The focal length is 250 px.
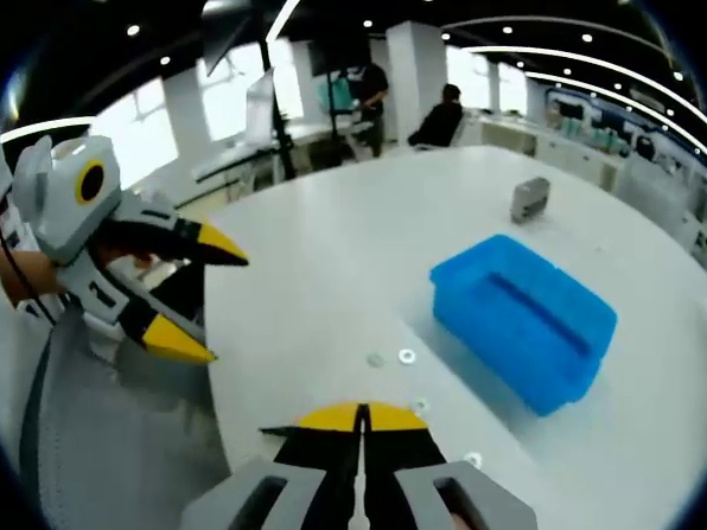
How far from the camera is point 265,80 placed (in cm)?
59.5

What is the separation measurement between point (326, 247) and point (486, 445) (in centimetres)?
32.4

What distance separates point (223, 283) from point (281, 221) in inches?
7.45

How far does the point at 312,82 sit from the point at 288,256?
4383 mm

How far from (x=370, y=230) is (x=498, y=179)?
428mm

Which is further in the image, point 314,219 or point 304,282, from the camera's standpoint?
point 314,219

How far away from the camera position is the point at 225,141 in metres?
3.38

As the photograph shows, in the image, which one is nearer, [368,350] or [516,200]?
[368,350]

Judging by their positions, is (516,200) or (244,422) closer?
(244,422)

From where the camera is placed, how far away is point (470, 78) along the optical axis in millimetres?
3632

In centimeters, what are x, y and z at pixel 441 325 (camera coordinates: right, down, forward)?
(8.8, 6.0, 23.4)

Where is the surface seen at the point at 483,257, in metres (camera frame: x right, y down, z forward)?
(0.143, -0.009, 0.252)

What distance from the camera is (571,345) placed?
176 millimetres

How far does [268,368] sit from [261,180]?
1.94 metres

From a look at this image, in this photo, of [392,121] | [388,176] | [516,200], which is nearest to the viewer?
[516,200]

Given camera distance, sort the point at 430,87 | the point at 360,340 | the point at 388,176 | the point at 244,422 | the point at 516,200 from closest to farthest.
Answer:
1. the point at 244,422
2. the point at 360,340
3. the point at 516,200
4. the point at 388,176
5. the point at 430,87

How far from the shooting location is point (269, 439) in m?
0.16

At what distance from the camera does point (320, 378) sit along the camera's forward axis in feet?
0.67

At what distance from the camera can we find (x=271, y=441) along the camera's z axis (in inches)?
6.23

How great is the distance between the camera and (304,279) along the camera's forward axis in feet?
1.05

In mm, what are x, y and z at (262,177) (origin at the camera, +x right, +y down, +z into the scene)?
(-730, -712, 1852)

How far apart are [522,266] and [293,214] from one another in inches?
16.46

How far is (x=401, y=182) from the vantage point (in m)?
0.57
